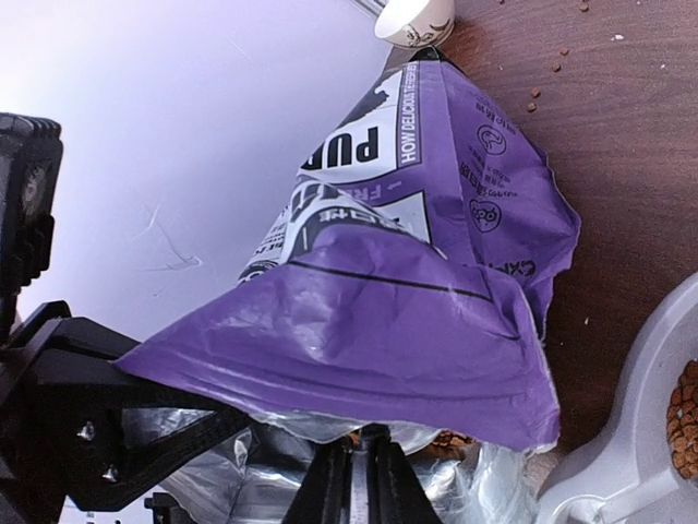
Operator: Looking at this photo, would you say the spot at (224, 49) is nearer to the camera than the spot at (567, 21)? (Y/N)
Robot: N
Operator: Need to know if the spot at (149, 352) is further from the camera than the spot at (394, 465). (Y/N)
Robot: Y
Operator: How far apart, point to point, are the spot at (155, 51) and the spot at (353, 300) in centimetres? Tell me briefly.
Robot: roughly 50.4 centimeters
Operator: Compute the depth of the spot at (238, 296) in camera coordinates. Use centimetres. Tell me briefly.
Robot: The spot at (238, 296) sits about 9.7 centimeters away.
